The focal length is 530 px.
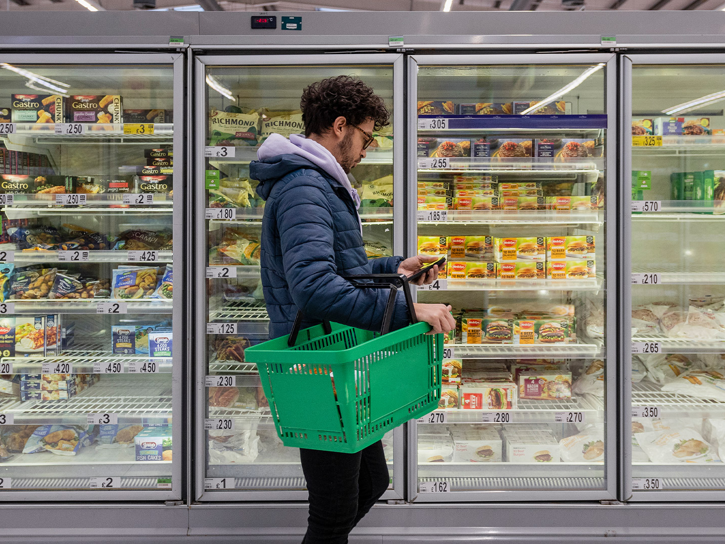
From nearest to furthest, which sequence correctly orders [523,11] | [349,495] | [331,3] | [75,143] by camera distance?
[349,495] < [523,11] < [75,143] < [331,3]

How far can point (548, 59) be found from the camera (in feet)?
7.61

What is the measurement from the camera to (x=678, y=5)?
3.89 m

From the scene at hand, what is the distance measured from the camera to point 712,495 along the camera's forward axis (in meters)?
2.38

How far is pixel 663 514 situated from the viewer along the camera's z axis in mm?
2362

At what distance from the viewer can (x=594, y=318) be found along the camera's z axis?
2639 mm

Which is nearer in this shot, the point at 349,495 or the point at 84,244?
the point at 349,495

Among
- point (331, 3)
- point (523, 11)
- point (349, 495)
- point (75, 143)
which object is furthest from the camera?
point (331, 3)

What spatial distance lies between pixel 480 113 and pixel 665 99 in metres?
1.14

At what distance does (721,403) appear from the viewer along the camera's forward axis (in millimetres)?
2550

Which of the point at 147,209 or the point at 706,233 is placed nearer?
the point at 147,209

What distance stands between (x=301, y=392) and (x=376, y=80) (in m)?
1.89

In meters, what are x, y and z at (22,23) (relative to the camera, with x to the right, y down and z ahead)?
(-1.48, -1.09, 2.33)

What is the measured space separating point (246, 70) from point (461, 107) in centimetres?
102

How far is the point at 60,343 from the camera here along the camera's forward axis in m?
2.62

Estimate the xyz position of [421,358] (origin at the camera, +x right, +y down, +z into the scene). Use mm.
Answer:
(155, 230, 1411)

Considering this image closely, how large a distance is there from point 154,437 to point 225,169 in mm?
1349

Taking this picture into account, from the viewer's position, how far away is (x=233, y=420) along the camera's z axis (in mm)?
2443

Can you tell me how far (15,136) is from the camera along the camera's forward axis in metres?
2.53

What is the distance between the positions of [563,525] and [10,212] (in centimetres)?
293

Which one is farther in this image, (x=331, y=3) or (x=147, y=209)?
(x=331, y=3)

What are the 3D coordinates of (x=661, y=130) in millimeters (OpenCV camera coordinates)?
(1399, -661, 2486)

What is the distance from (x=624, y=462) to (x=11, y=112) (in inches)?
126
